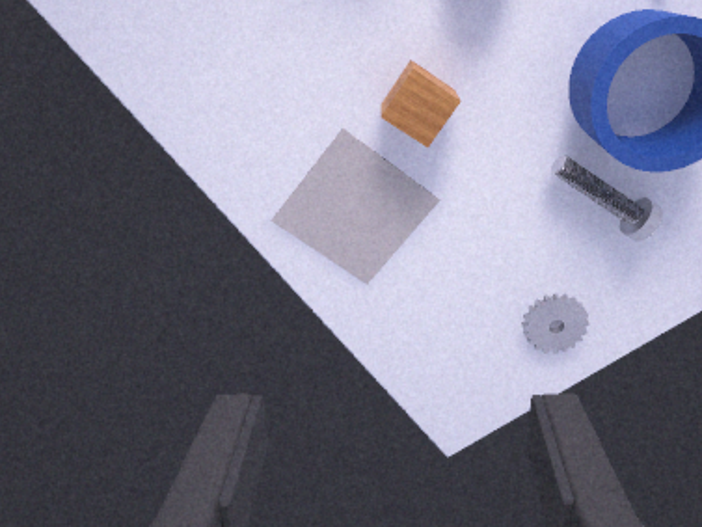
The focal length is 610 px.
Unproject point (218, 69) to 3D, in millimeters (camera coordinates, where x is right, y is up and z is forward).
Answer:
(-86, 128, 397)

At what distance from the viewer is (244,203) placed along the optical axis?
441 millimetres

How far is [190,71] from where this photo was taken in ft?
1.308

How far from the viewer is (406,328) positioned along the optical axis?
484 mm

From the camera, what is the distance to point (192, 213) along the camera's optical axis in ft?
4.346

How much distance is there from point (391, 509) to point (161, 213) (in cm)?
98.8

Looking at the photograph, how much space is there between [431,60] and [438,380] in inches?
10.18

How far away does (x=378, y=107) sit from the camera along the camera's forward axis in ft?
1.321

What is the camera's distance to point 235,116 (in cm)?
41.1

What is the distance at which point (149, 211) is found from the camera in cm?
132.7

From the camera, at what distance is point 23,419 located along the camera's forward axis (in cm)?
160.3

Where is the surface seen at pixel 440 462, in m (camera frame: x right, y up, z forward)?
(0.235, -0.506, 1.622)
